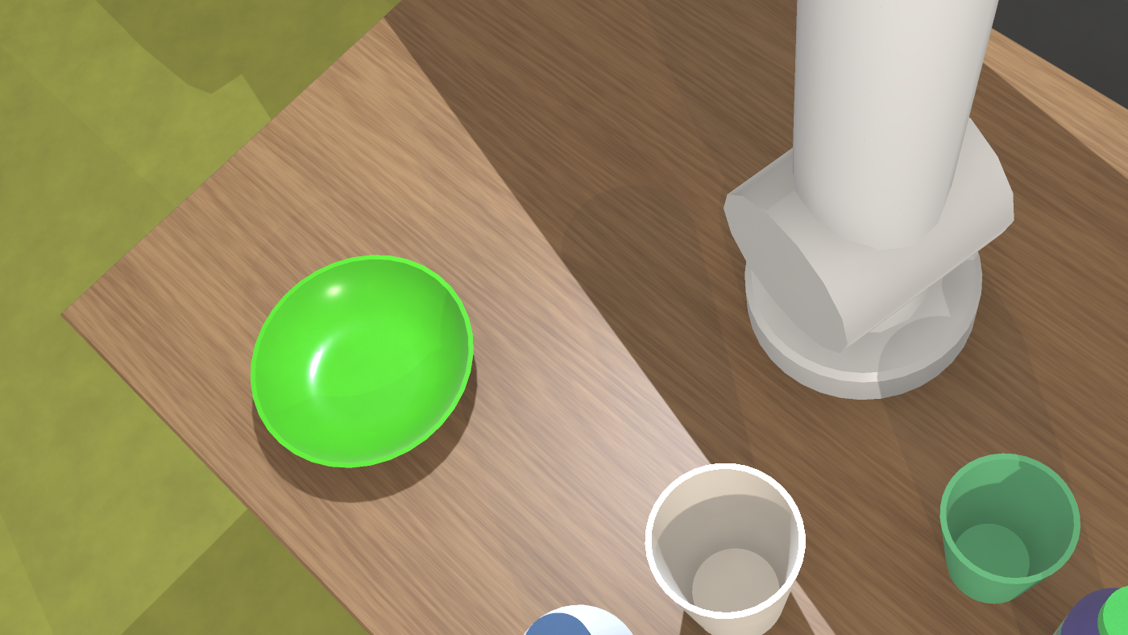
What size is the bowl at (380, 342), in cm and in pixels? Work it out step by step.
True span ≈ 13.8 cm
Edges: (280, 443), (443, 280)
Span in pixels = √((443 − 280)² + (443 − 280)²) = 231 px
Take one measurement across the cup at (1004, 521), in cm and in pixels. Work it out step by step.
True span ≈ 7.0 cm
Edges: (946, 560), (1065, 482)
Span in pixels = √((1065 − 946)² + (560 − 482)²) = 142 px
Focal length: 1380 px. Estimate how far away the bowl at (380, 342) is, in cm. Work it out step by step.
Depth = focal length × true span ÷ span in pixels = 1380 × 13.8 ÷ 231 = 82.4 cm
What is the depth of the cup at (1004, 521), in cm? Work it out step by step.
Depth = focal length × true span ÷ span in pixels = 1380 × 7.0 ÷ 142 = 68.0 cm
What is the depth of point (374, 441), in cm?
83.1
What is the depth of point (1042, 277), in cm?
81.4
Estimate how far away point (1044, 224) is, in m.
0.83
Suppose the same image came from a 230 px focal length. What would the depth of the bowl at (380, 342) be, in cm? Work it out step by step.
Depth = focal length × true span ÷ span in pixels = 230 × 13.8 ÷ 231 = 13.7 cm
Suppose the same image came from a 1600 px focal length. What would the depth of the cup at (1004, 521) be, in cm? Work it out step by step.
Depth = focal length × true span ÷ span in pixels = 1600 × 7.0 ÷ 142 = 78.9 cm
